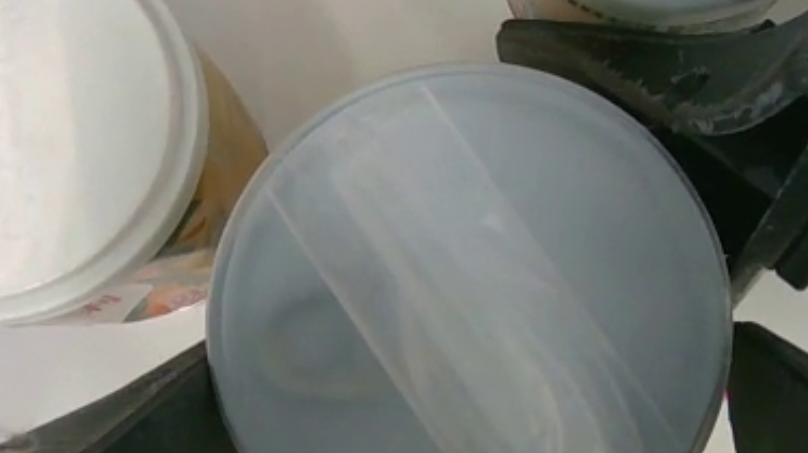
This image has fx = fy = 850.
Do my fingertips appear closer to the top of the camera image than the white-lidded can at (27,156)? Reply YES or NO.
NO
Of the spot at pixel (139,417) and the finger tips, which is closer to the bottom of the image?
the spot at pixel (139,417)
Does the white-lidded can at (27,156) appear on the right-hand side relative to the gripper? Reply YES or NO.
NO
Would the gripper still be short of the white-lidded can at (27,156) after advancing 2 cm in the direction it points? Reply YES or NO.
NO
